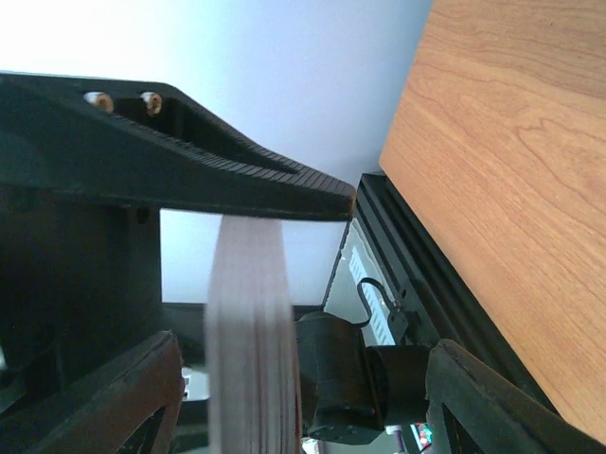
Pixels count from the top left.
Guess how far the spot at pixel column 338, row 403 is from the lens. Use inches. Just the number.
9.8
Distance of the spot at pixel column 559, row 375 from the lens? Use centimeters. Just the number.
21.4
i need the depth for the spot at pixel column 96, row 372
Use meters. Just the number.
0.067
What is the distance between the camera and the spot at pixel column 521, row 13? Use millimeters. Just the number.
262
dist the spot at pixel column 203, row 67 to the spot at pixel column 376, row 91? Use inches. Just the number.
8.6
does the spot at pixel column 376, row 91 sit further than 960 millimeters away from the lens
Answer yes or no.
No
